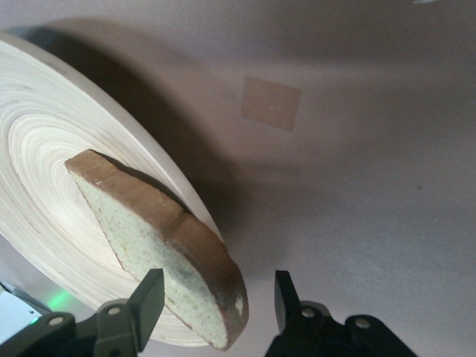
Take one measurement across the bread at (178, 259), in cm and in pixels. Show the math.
True size ≈ 15.3 cm
Edges: (68, 159), (246, 320)
Apparent size = √((246 - 68)² + (320 - 159)²) = 240 px
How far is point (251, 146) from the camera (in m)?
0.167
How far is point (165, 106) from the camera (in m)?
0.176
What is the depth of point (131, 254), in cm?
20.8
